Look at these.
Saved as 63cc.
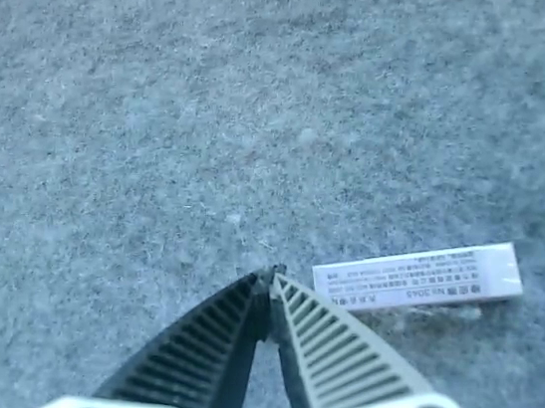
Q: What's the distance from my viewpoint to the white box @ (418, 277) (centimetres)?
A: Close to 13.3 cm.
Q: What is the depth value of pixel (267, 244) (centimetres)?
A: I'd estimate 16.7 cm.
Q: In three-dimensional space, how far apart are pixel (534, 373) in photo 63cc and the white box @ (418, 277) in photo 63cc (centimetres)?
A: Roughly 4.4 cm in a straight line.
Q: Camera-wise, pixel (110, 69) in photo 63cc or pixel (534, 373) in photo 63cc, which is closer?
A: That would be pixel (534, 373) in photo 63cc.
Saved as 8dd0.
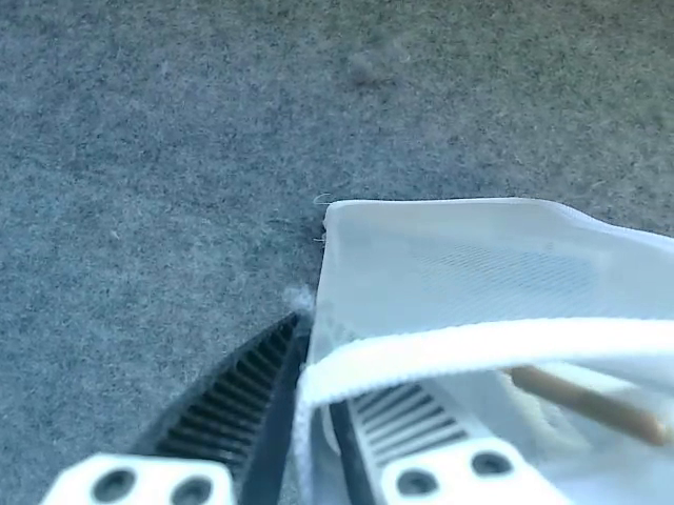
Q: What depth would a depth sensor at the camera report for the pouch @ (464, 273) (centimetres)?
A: It's roughly 27.3 cm from the lens.
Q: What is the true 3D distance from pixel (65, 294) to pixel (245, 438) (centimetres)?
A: Best guess: 23.5 cm.
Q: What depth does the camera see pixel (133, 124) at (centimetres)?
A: It's roughly 29.1 cm from the lens.
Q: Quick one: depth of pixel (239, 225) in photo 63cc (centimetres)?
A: I'd say 17.2 cm.
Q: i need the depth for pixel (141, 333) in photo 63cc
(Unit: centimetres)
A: Approximately 17.3 cm.
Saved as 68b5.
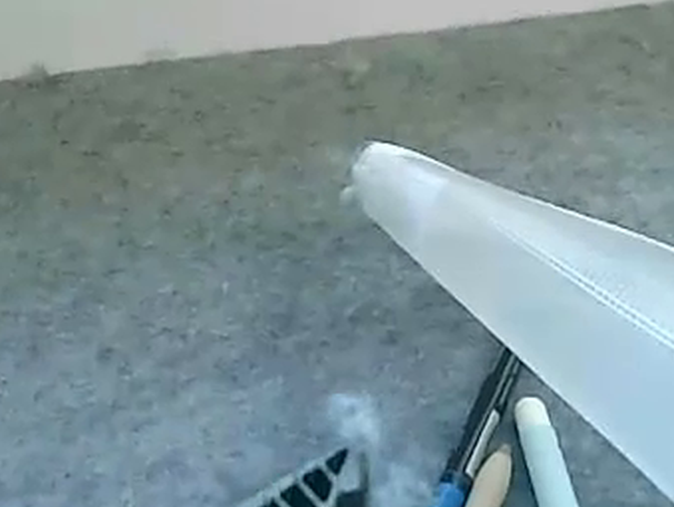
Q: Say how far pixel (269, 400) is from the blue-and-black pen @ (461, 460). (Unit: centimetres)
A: 7.1 cm
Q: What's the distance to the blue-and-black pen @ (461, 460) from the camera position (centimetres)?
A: Estimated at 28.3 cm.
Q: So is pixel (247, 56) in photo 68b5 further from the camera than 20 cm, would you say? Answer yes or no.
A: Yes.
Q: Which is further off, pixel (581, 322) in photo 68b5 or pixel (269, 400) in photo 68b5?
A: It would be pixel (269, 400) in photo 68b5.
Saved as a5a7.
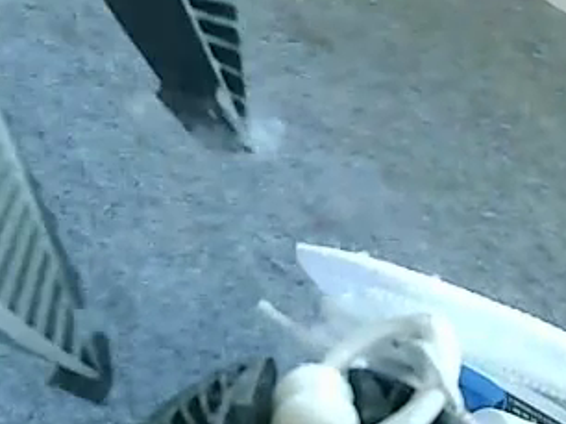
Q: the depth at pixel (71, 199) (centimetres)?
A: The camera is 36.2 cm from pixel (71, 199).
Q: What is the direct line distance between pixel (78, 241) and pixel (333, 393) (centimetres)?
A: Straight line: 24.7 cm.
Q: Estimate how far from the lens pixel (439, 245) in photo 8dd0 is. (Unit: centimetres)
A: It's 27.5 cm away.
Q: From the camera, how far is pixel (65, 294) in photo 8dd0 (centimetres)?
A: I'd estimate 27.4 cm.
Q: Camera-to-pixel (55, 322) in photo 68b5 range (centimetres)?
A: Roughly 34.3 cm.
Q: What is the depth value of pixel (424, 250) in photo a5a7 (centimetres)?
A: Looks like 37.7 cm.
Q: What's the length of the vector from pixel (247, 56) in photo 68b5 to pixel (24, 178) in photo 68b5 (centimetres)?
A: That's roughly 14.4 cm.
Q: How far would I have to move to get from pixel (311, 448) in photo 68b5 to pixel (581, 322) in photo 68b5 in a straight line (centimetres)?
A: 13.6 cm
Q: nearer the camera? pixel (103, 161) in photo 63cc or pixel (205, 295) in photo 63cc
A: Pixel (205, 295) in photo 63cc.
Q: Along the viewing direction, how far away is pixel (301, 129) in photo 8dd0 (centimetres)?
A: It's about 29.4 cm away.
